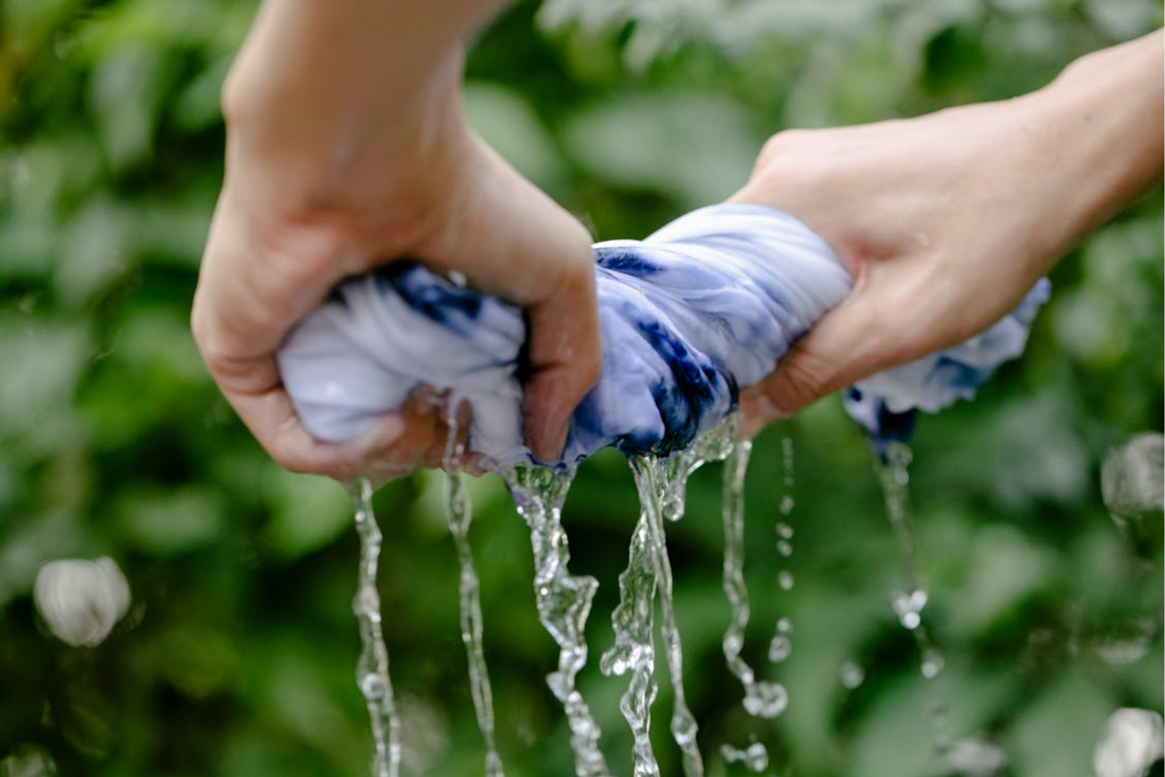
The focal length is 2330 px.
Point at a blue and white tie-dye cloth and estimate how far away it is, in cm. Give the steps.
Location: (651, 339)
Edges: (278, 357), (1030, 316)
Apparent span = sqrt((1030 - 278)^2 + (357 - 316)^2) = 753 px
Real span ≈ 31.0 cm
Depth = focal length * real span / apparent span = 2330 * 31.0 / 753 = 95.9 cm
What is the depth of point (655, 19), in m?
1.362
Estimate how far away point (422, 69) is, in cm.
80.2
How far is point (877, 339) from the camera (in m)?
1.105
